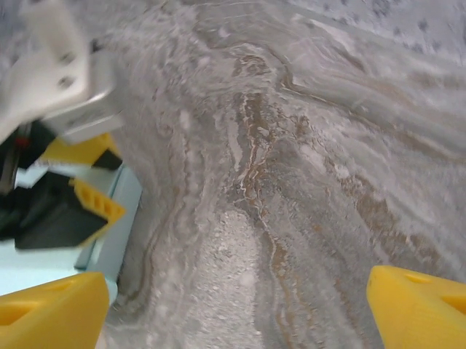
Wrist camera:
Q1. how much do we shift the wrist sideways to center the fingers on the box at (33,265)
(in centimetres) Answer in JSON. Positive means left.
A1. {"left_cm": 14.7}

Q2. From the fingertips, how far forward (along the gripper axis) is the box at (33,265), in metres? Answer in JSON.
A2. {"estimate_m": 0.088}

